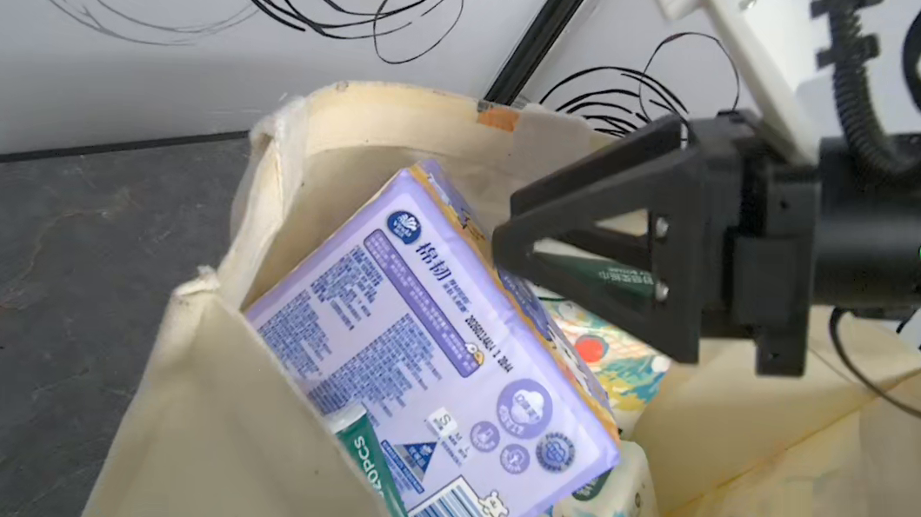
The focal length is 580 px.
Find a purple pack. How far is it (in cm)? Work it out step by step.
Position in the image: (395, 325)
Edge pixels: (337, 233), (541, 511)
Size in the image = √((541 − 337)² + (511 − 233)²) = 345 px
Physical size ≈ 13.0 cm
Distance = focal length × physical size ÷ size in the image = 580 × 13.0 ÷ 345 = 21.9 cm
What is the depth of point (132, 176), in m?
0.496
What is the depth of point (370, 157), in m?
0.277
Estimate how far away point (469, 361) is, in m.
0.228
